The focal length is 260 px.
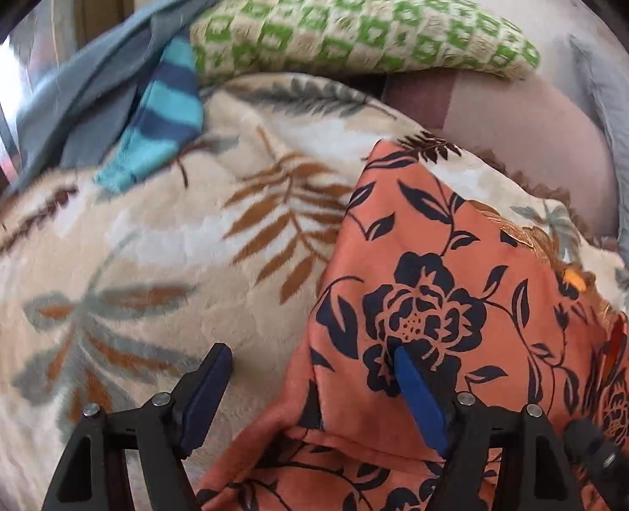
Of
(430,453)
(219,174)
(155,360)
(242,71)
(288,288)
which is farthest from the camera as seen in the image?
(242,71)

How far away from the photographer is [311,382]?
9.3 centimetres

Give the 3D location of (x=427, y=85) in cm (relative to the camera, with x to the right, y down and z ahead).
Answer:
(17.2, -26.6, 31.0)

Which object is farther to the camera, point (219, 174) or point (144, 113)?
point (144, 113)

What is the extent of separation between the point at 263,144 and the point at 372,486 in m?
0.239

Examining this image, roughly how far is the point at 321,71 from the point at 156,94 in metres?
0.210

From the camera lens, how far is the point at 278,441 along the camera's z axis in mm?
88

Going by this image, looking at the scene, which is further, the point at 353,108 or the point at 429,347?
the point at 353,108

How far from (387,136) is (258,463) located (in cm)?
29.2

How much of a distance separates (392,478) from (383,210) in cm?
13.7

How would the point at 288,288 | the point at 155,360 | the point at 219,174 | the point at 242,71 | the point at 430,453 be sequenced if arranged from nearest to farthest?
the point at 430,453 → the point at 155,360 → the point at 288,288 → the point at 219,174 → the point at 242,71

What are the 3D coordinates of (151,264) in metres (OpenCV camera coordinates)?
(-0.100, 0.004, 0.137)

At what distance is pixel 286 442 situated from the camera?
8.8 cm

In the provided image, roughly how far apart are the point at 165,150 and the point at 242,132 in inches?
3.01

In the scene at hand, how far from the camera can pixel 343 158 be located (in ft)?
0.751

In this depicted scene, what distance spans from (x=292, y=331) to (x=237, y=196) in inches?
4.02

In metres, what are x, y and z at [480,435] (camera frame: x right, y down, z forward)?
(0.046, 0.048, 0.048)

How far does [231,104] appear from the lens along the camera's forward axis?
0.764 ft

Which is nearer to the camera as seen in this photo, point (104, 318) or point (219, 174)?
point (104, 318)

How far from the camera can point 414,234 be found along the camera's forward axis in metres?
0.134

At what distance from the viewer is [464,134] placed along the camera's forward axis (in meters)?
0.331

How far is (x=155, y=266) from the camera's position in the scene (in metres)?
0.137

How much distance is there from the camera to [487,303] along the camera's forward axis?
119 millimetres
